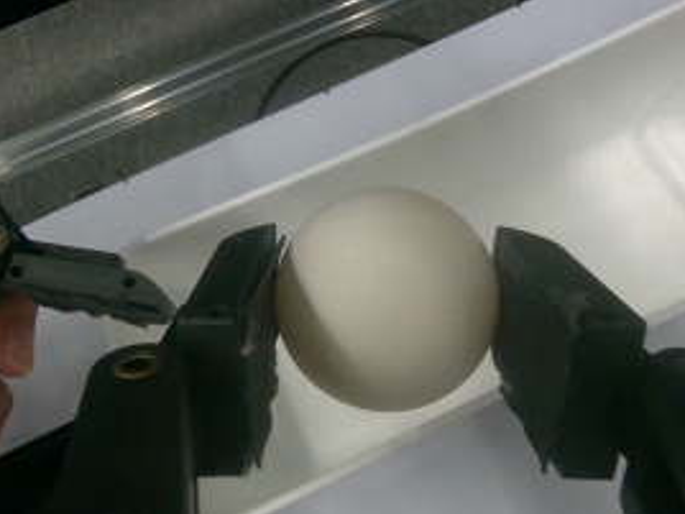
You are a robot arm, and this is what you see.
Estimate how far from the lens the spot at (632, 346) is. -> About 0.069 metres.
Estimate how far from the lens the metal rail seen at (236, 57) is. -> About 1.209 metres.
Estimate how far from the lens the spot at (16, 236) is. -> About 0.138 metres.
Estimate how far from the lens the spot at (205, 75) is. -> About 1.215 metres.
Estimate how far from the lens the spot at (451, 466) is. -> About 0.248 metres.
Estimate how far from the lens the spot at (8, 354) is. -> About 0.154 metres.
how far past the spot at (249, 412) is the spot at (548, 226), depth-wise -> About 0.201 metres.
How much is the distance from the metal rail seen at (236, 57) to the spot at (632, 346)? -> About 1.256 metres.
